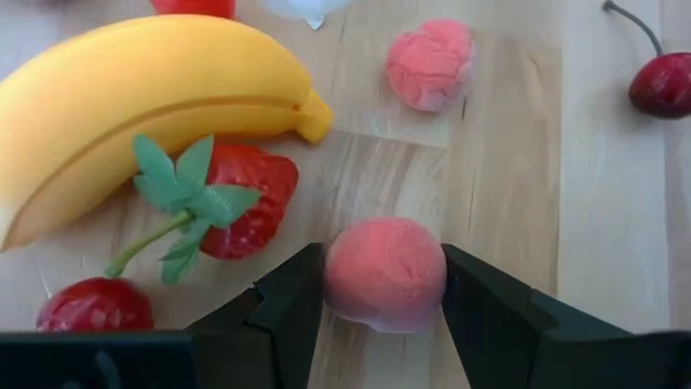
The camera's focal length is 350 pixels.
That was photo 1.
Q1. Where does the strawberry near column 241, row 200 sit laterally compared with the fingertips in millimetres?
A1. left 34

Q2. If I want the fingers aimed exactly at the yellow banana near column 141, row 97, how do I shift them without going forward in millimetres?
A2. left 59; up 49

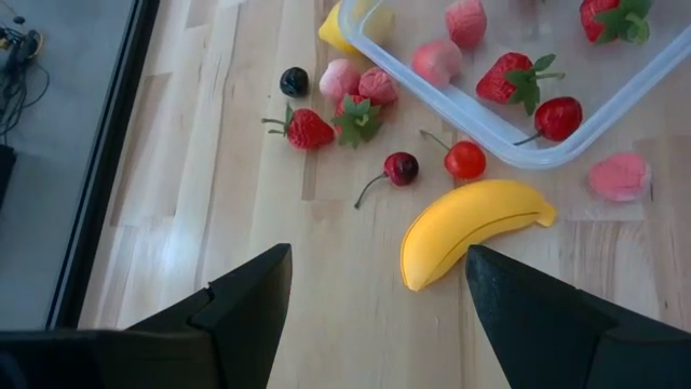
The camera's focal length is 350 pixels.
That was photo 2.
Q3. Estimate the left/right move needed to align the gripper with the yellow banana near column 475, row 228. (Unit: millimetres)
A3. right 61

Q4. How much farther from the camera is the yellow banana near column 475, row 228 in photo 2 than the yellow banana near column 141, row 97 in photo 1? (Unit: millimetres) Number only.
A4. 115

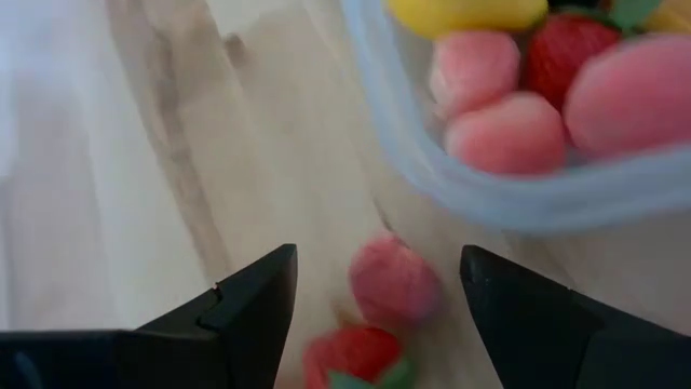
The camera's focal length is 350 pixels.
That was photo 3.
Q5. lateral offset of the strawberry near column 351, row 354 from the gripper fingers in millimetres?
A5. left 9

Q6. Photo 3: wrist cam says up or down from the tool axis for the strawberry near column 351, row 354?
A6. down

